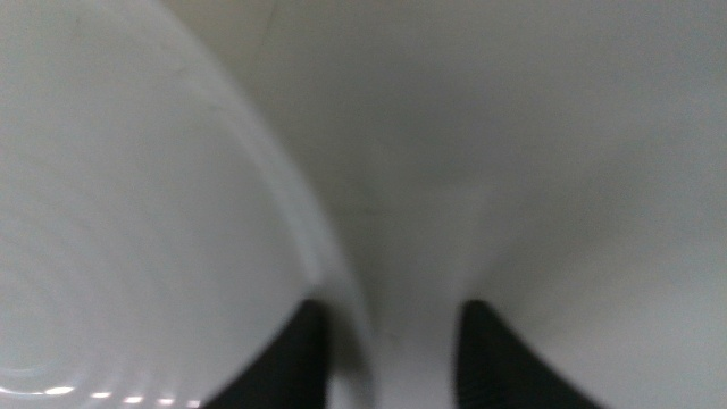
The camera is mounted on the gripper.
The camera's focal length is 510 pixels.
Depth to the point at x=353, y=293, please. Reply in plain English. Relative to the camera, the point at x=353, y=293 sits at a depth of 12.1 centimetres.
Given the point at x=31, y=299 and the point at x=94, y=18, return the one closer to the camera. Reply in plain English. Of the point at x=31, y=299 and the point at x=94, y=18, the camera is closer to the point at x=94, y=18.
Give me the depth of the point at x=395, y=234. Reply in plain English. Seen from the camera, the point at x=395, y=234 lies at a depth of 11.4 centimetres.
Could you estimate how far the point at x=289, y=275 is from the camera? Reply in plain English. Relative to the camera, the point at x=289, y=275 sits at a depth of 11.7 centimetres.
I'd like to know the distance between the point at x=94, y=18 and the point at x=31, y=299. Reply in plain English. The point at x=31, y=299 lies at a distance from the point at x=94, y=18 of about 6.9 centimetres.
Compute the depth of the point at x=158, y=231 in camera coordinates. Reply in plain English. From where the picture was taken, the point at x=158, y=231 is about 11.5 centimetres away.
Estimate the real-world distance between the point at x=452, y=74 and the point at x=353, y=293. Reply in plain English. Between the point at x=452, y=74 and the point at x=353, y=293, the distance is 5.4 centimetres.
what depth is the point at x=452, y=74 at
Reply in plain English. By my estimate, the point at x=452, y=74 is 10.4 centimetres from the camera.
